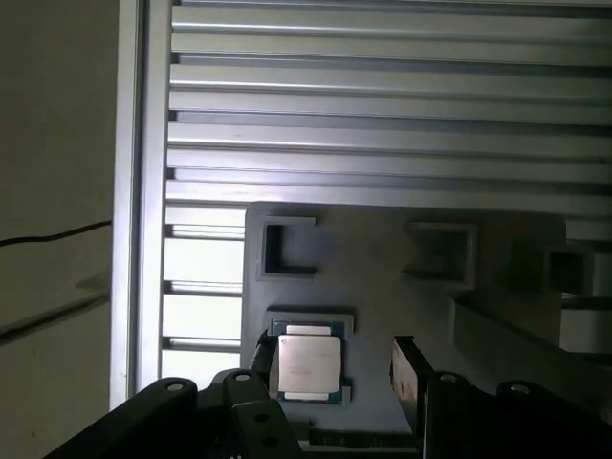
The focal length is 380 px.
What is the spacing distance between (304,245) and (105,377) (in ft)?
3.61

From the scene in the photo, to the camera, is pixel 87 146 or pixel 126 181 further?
pixel 87 146

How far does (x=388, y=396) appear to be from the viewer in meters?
0.26

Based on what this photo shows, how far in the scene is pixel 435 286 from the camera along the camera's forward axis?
0.836ft

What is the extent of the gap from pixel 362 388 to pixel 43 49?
128.7 centimetres

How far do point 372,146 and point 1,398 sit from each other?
138.4 centimetres

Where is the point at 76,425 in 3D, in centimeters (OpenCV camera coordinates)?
(-68.1, 56.6, 110.6)

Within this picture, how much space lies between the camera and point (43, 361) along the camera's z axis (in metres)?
1.10

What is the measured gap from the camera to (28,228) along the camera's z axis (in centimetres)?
107.6

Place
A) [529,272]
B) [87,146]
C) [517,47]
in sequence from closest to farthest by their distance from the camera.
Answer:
[529,272], [517,47], [87,146]

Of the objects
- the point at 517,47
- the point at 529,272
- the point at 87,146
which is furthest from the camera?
the point at 87,146

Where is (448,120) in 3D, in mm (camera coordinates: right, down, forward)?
(97, -78, 258)

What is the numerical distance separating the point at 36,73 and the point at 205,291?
3.834 ft

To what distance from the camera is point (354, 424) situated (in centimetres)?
25.9

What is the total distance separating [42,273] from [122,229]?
1.05 m

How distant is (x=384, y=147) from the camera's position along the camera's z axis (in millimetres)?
259

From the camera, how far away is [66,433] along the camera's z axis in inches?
43.72

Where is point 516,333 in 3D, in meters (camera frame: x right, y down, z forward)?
(0.100, 0.047, 0.179)

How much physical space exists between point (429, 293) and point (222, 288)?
0.468 ft

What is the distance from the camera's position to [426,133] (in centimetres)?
25.8

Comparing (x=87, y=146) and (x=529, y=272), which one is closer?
(x=529, y=272)

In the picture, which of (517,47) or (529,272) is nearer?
(529,272)

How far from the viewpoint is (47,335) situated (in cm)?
109.2
